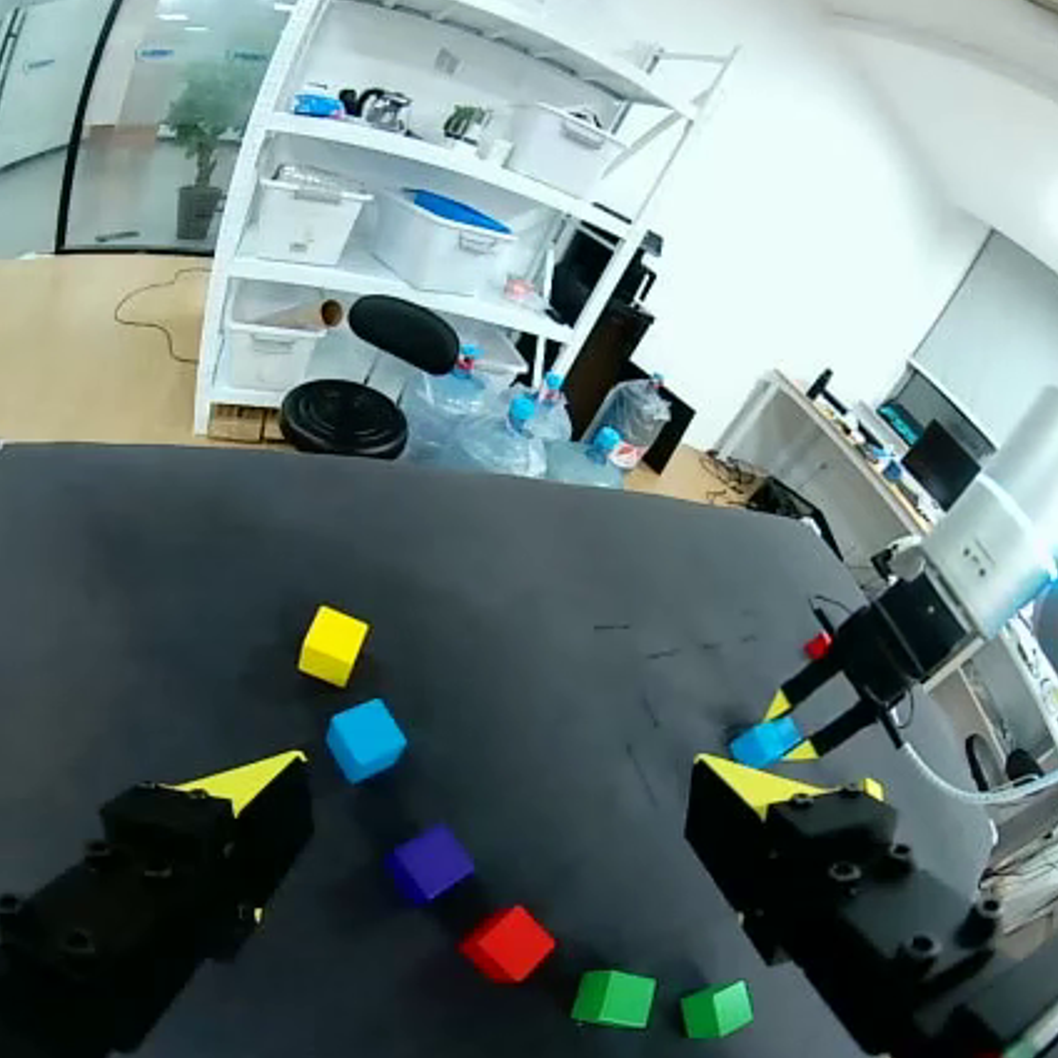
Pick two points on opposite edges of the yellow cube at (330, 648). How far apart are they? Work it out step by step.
Actual span ≈ 3.9 cm
Edge pixels: (319, 676), (344, 613)
Span in the image = √((344 − 319)² + (676 − 613)²) = 68 px
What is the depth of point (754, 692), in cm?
45.2
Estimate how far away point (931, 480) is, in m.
2.014
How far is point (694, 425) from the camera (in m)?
2.610
